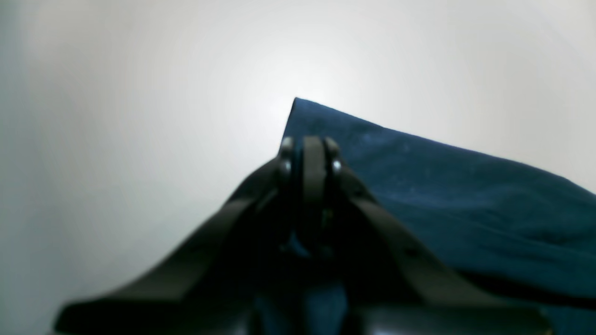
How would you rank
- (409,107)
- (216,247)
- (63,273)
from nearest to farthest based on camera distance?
(216,247)
(63,273)
(409,107)

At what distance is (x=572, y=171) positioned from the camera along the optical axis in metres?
0.19

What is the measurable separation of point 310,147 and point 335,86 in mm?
88

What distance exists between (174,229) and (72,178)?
68 millimetres

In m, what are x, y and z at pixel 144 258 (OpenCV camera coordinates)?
(-0.088, 0.049, 0.139)

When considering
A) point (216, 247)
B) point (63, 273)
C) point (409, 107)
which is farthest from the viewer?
point (409, 107)

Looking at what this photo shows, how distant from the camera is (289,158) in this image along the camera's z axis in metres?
0.10

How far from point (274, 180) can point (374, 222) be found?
4.0cm

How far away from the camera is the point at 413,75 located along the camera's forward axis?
19.2 cm

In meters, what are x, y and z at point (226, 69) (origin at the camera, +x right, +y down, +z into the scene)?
(-0.053, -0.070, 0.175)

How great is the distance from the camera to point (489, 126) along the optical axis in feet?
0.62

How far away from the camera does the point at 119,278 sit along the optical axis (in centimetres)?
13.6

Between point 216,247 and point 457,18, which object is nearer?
point 216,247

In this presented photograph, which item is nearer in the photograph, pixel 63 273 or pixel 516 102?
pixel 63 273

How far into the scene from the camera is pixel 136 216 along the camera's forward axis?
14.4 cm

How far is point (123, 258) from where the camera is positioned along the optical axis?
138 mm

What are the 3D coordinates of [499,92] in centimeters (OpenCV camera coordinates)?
(15.6, -6.2, 19.9)

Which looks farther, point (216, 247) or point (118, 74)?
point (118, 74)

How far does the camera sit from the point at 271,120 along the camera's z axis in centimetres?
16.9

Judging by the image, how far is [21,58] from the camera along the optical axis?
161 millimetres

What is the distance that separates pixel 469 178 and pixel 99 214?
231 mm

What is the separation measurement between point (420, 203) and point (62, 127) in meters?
0.23

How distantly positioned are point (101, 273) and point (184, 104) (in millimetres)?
107
